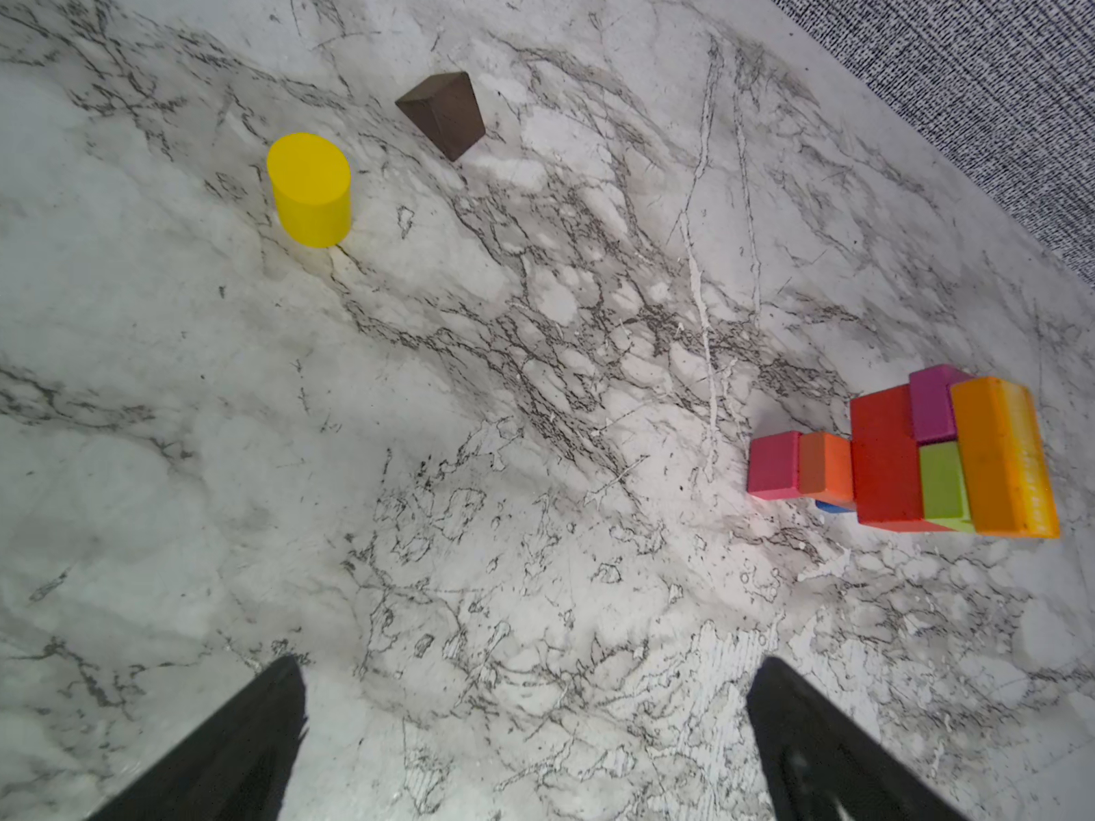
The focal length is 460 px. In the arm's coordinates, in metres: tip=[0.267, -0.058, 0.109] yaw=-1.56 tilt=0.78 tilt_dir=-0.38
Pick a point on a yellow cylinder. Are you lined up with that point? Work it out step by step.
Yellow cylinder: pixel (311, 189)
Where the gripper would land if lowered vertically: (431, 615)
Error right in the image ≈ -0.057 m
Error up in the image ≈ 0.153 m
Image right, in the arm's axes = (cos(yaw), sin(yaw)) = (cos(-1.56), sin(-1.56)) = (0.011, -1.000)
Image up, in the arm's axes = (-sin(yaw), cos(yaw)) = (1.000, 0.011)
Move = error right · image right + error up · image up = -0.057 · (0.011, -1.000) + 0.153 · (1.000, 0.011) = (0.152, 0.059) m
Goal = tip + move = (0.267, -0.058) + (0.152, 0.059) = (0.419, 0.001) m
Length of the move = √(0.152² + 0.059²) = 0.163 m
Lined up (within 0.02 m)? 0.163 ≥ 0.02, so no
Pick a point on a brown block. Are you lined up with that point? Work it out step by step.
Brown block: pixel (444, 113)
Where the gripper would land if lowered vertically: (431, 615)
Error right in the image ≈ -0.005 m, after correcting for the viewing angle (in raw pixels, the point is right of the landing spot)
Error up in the image ≈ 0.218 m
Image right, in the arm's axes = (cos(yaw), sin(yaw)) = (cos(-1.56), sin(-1.56)) = (0.011, -1.000)
Image up, in the arm's axes = (-sin(yaw), cos(yaw)) = (1.000, 0.011)
Move = error right · image right + error up · image up = -0.005 · (0.011, -1.000) + 0.218 · (1.000, 0.011) = (0.218, 0.007) m
Goal = tip + move = (0.267, -0.058) + (0.218, 0.007) = (0.485, -0.051) m
Length of the move = √(0.218² + 0.007²) = 0.218 m
Lined up (within 0.02 m)? 0.218 ≥ 0.02, so no
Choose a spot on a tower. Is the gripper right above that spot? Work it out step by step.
Tower: pixel (916, 455)
Where the gripper would land if lowered vertically: (431, 615)
Error right in the image ≈ 0.196 m
Error up in the image ≈ 0.060 m
Image right, in the arm's axes = (cos(yaw), sin(yaw)) = (cos(-1.56), sin(-1.56)) = (0.011, -1.000)
Image up, in the arm's axes = (-sin(yaw), cos(yaw)) = (1.000, 0.011)
Move = error right · image right + error up · image up = 0.196 · (0.011, -1.000) + 0.060 · (1.000, 0.011) = (0.062, -0.195) m
Goal = tip + move = (0.267, -0.058) + (0.062, -0.195) = (0.329, -0.253) m
Length of the move = √(0.062² + (-0.195)²) = 0.205 m
Lined up (within 0.02 m)? 0.205 ≥ 0.02, so no
